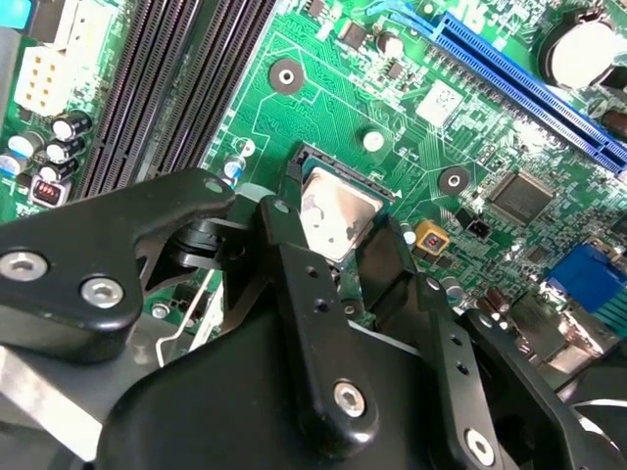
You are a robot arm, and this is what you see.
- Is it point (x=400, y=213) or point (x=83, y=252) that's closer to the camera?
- Point (x=83, y=252).
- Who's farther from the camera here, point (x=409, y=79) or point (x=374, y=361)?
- Point (x=409, y=79).
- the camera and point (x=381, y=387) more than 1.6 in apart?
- Yes.
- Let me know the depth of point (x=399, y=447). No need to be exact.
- About 3 in.
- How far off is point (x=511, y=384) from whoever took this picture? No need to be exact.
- About 4 in.
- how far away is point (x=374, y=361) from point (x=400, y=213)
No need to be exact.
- About 3 in.
